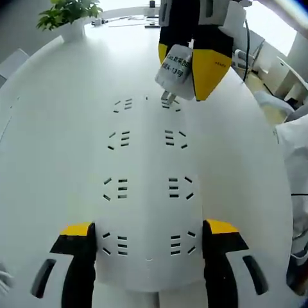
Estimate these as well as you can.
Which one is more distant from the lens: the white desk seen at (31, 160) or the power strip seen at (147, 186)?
the white desk
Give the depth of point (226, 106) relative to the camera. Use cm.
18.6 cm
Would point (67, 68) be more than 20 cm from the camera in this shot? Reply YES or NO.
YES
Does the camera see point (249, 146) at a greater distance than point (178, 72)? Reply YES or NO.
YES
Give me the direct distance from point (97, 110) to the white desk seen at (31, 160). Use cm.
12.4 cm
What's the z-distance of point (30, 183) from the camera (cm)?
12.2 cm
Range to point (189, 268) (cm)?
7.5 cm
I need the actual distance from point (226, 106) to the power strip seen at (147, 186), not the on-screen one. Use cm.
18.1 cm
